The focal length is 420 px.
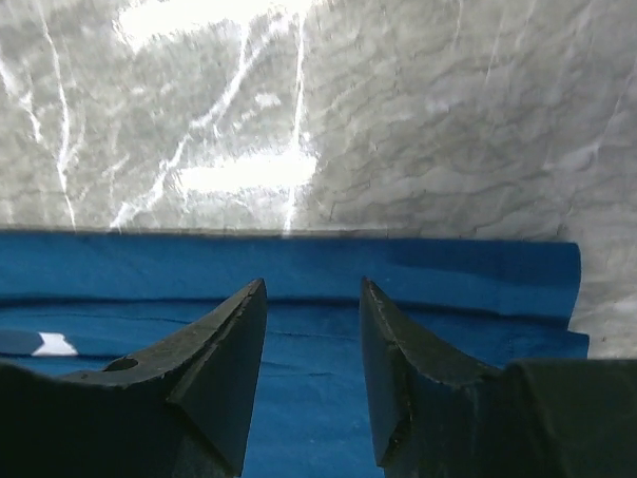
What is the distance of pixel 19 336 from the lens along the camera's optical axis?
0.259 meters

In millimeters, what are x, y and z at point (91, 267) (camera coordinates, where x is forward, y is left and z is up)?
(209, 114, -14)

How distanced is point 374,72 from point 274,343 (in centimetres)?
13.4

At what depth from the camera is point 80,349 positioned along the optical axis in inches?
9.97

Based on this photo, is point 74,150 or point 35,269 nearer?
point 74,150

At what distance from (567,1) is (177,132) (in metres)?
0.136

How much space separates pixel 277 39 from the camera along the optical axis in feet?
0.442

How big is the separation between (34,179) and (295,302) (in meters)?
0.134

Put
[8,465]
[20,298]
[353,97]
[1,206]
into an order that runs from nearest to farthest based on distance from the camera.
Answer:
1. [8,465]
2. [353,97]
3. [1,206]
4. [20,298]

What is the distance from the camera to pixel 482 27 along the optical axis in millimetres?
119

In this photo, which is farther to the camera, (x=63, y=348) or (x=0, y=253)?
(x=63, y=348)

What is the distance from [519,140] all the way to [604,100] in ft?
0.083

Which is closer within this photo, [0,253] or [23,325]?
[0,253]

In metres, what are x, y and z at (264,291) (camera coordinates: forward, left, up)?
(0.145, 0.019, -0.018)

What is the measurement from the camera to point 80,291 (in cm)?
21.9

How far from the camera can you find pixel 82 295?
0.724 feet

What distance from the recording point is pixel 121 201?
187 mm

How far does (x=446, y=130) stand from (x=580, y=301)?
88 millimetres

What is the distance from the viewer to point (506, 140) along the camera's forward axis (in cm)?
13.4

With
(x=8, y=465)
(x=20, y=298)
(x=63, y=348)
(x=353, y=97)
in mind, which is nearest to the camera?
(x=8, y=465)

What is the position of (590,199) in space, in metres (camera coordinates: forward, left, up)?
(0.138, -0.092, 0.013)

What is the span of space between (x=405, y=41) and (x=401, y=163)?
4.0 cm

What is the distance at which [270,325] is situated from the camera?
0.198 meters
